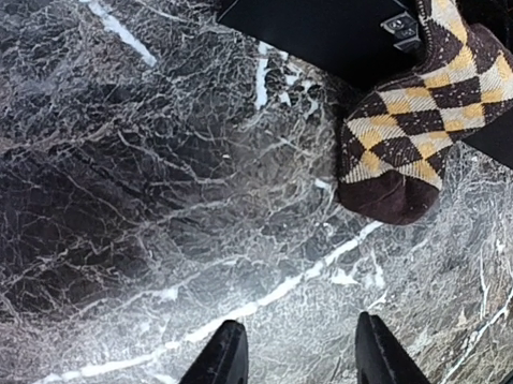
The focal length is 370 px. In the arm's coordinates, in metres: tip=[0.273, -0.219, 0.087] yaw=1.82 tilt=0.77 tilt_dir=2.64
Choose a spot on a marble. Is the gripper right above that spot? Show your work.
Marble: at (146, 150)
Where the gripper would land: (207, 274)
Offset right in the picture ~ -0.027 m
Offset up in the picture ~ 0.056 m
Picture right, in the arm's axes = (cos(yaw), sin(yaw)) = (cos(1.82), sin(1.82)) = (-0.247, 0.969)
Picture up, in the arm's axes = (-sin(yaw), cos(yaw)) = (-0.969, -0.247)
Move = offset right * picture right + offset up * picture up = -0.027 * (-0.247, 0.969) + 0.056 * (-0.969, -0.247) = (-0.048, -0.040) m
New position = tip + move = (0.273, -0.219) + (-0.048, -0.040) = (0.225, -0.259) m
Distance to move = sqrt((-0.048)**2 + (-0.040)**2) = 0.062 m
Lined up (within 0.02 m)? 0.062 >= 0.02, so no
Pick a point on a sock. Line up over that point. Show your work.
Sock: at (399, 134)
Where the gripper would land: (207, 274)
Offset right in the picture ~ 0.106 m
Offset up in the picture ~ 0.068 m
Picture right, in the arm's axes = (cos(yaw), sin(yaw)) = (cos(1.82), sin(1.82)) = (-0.247, 0.969)
Picture up, in the arm's axes = (-sin(yaw), cos(yaw)) = (-0.969, -0.247)
Move = offset right * picture right + offset up * picture up = 0.106 * (-0.247, 0.969) + 0.068 * (-0.969, -0.247) = (-0.092, 0.086) m
New position = tip + move = (0.273, -0.219) + (-0.092, 0.086) = (0.181, -0.133) m
Distance to move = sqrt((-0.092)**2 + 0.086**2) = 0.126 m
Lined up to begin with (within 0.02 m)? 0.126 >= 0.02, so no
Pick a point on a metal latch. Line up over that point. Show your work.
Metal latch: at (404, 27)
Where the gripper would land: (207, 274)
Offset right in the picture ~ 0.055 m
Offset up in the picture ~ 0.103 m
Picture right, in the arm's axes = (cos(yaw), sin(yaw)) = (cos(1.82), sin(1.82)) = (-0.247, 0.969)
Picture up, in the arm's axes = (-sin(yaw), cos(yaw)) = (-0.969, -0.247)
Move = offset right * picture right + offset up * picture up = 0.055 * (-0.247, 0.969) + 0.103 * (-0.969, -0.247) = (-0.113, 0.028) m
New position = tip + move = (0.273, -0.219) + (-0.113, 0.028) = (0.160, -0.191) m
Distance to move = sqrt((-0.113)**2 + 0.028**2) = 0.116 m
Lined up to begin with (within 0.02 m)? 0.116 >= 0.02, so no
